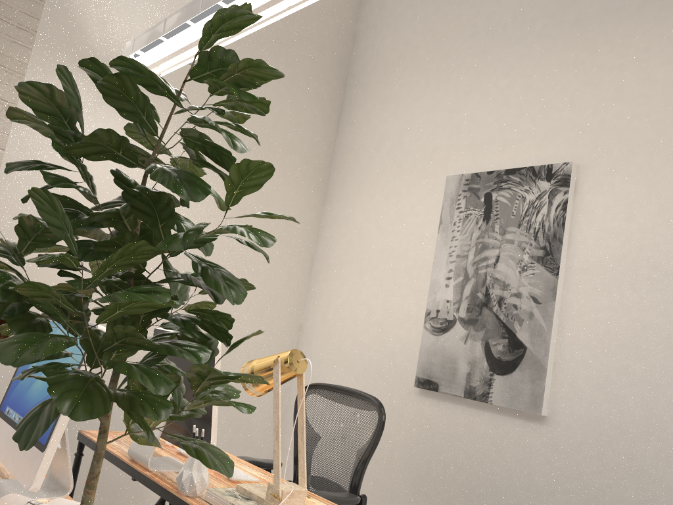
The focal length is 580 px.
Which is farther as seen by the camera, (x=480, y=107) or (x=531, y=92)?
(x=480, y=107)

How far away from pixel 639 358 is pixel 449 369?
0.90m

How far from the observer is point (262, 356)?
377 cm

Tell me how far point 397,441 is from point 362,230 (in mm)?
1326

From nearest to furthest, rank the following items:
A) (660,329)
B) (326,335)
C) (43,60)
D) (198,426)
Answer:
(198,426)
(660,329)
(43,60)
(326,335)

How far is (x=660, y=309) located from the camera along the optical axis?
2.37m

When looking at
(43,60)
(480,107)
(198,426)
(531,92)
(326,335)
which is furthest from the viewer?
(326,335)

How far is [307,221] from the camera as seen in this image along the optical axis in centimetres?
400

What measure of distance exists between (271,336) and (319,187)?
108cm

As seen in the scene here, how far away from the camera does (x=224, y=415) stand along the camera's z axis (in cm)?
358

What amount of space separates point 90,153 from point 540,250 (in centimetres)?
234

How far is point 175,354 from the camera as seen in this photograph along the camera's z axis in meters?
0.80

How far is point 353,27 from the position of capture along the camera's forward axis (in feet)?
14.0

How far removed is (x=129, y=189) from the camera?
2.61 ft

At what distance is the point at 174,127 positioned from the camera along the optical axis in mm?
3329

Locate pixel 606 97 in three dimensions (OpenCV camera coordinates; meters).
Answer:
(1.28, -0.77, 2.75)

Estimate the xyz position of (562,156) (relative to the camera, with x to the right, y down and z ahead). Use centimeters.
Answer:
(110, -51, 285)

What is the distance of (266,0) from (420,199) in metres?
1.70

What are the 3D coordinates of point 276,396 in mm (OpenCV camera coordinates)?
(-185, 415, 1796)

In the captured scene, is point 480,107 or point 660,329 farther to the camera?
point 480,107

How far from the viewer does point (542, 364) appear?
8.62 ft

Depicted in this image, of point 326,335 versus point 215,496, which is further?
point 326,335

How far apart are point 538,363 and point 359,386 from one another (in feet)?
3.84
